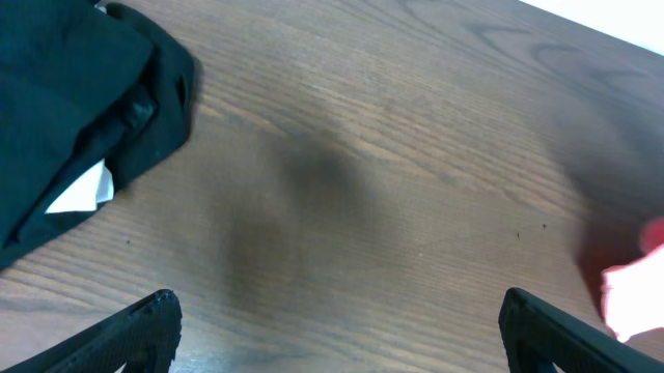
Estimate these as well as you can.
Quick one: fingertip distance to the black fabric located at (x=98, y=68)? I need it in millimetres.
About 222 mm from the black fabric located at (x=98, y=68).

